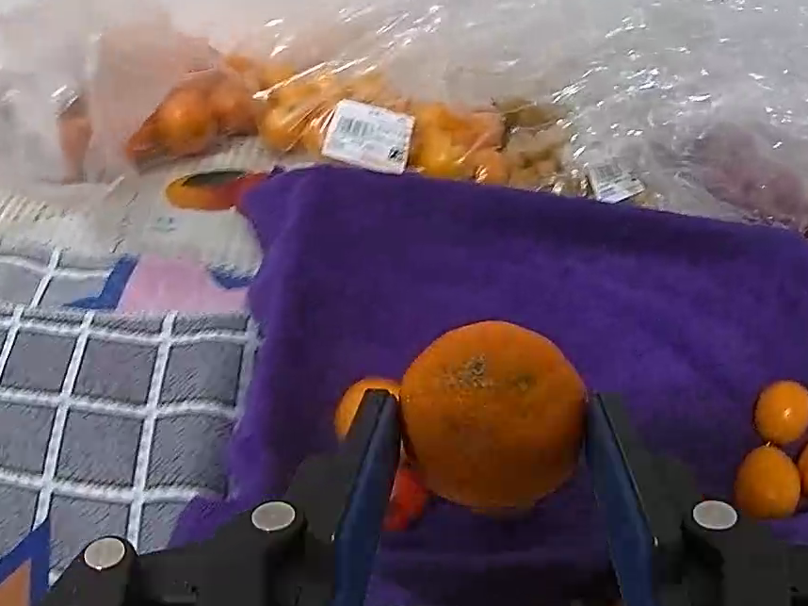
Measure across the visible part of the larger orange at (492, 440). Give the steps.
Physical span: about 4.1 cm
Edge pixels: (492, 321), (492, 511)
Span in pixels = 511 - 321 = 190 px
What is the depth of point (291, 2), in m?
0.368
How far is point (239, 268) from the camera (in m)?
0.273
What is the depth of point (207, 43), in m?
0.349
